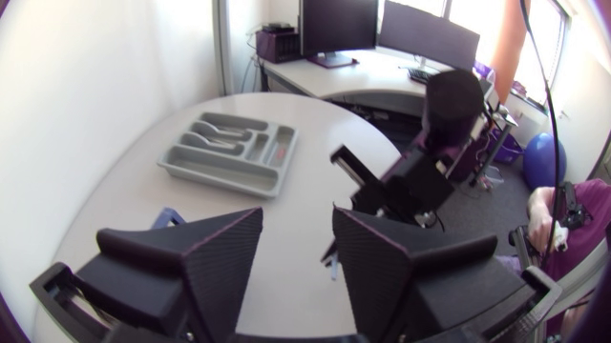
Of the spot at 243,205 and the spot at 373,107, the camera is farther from the spot at 373,107.
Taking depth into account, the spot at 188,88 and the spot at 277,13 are 53.7 inches apart.
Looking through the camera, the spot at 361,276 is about 2.7 inches away.
